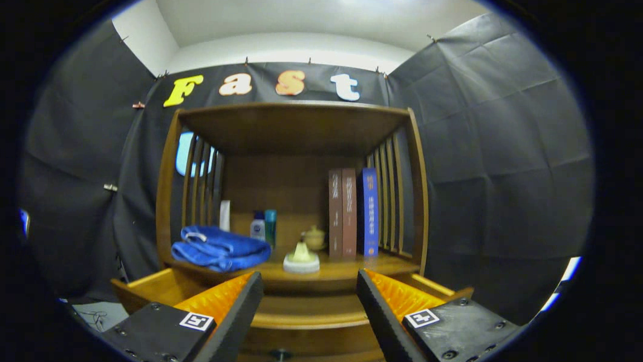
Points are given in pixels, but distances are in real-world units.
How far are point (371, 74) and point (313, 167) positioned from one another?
3.909 ft

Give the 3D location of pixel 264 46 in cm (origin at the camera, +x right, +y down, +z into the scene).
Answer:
(-48.7, -139.9, 132.7)

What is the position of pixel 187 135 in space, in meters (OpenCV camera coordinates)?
(-0.836, -0.341, 1.016)

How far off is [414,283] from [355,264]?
15.2cm

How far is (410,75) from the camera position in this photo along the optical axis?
1.109 meters

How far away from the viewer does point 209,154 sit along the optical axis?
55.8 cm

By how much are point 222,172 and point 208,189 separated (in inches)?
5.10

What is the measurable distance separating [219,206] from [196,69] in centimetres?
143.7

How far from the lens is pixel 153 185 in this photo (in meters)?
0.923

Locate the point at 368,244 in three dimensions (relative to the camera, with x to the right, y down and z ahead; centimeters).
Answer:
(12.6, 19.1, 49.2)

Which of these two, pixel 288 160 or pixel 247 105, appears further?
pixel 288 160

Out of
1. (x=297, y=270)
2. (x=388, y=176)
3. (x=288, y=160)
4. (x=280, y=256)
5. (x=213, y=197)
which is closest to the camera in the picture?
(x=297, y=270)

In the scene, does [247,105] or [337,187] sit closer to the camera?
[247,105]

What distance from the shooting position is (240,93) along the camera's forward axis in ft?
3.703

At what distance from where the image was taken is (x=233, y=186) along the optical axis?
0.687 m

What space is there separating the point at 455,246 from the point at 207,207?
105.2cm

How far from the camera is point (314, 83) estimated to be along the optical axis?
1.224m

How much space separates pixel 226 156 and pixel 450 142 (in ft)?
3.439

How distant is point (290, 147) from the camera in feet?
2.118

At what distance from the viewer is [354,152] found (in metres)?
0.708

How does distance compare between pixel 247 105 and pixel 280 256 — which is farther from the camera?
pixel 280 256

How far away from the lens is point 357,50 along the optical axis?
1.456 metres

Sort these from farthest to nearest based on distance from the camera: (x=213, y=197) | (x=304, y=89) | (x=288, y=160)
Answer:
(x=304, y=89)
(x=288, y=160)
(x=213, y=197)
